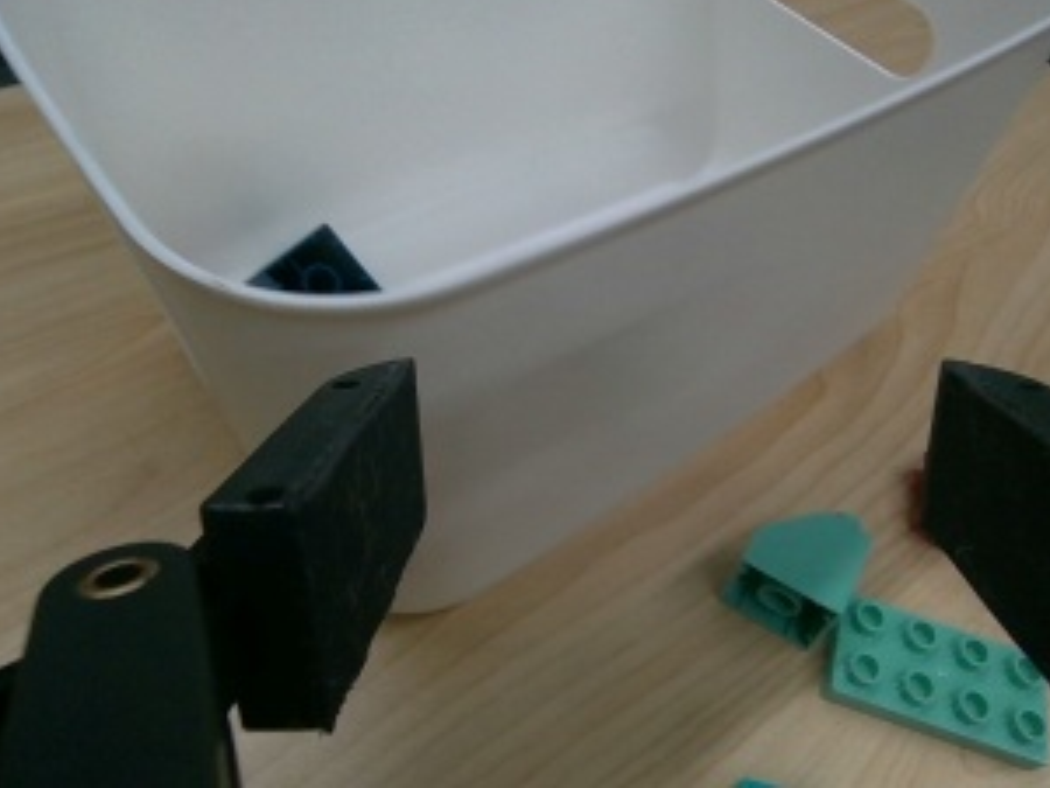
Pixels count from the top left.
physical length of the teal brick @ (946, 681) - 6.0 centimeters.
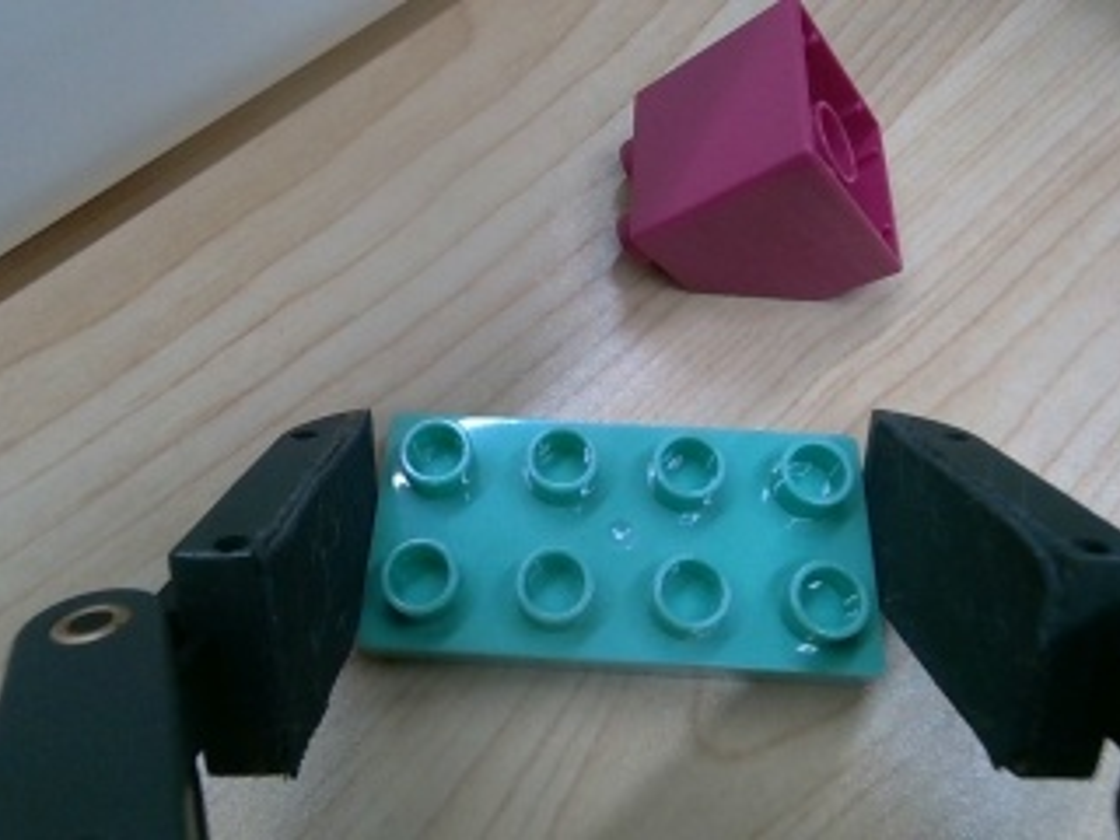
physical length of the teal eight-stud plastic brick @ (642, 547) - 5.7 centimeters.
